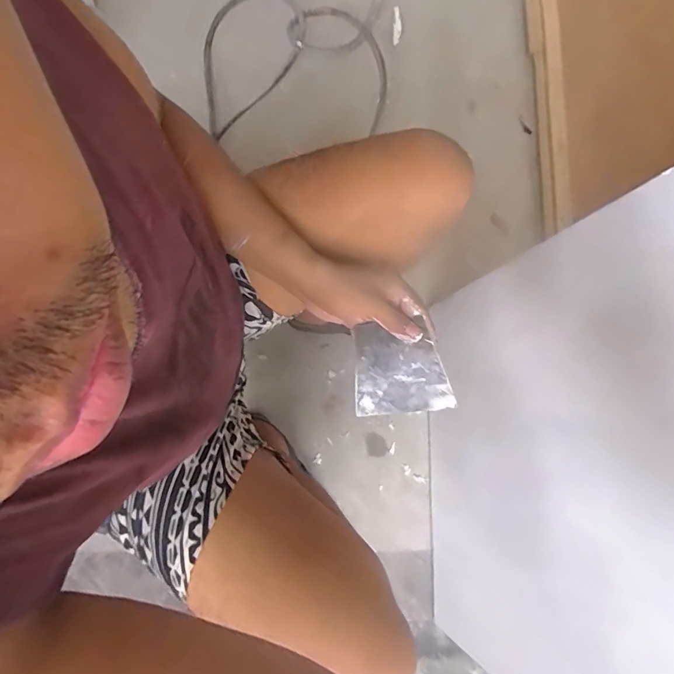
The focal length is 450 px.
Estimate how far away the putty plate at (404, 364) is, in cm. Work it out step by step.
Edges: (354, 398), (456, 398)
Real span ≈ 10.7 cm
Apparent span = 456 − 354 = 102 px
Depth = focal length × real span ÷ apparent span = 450 × 10.7 ÷ 102 = 47.2 cm
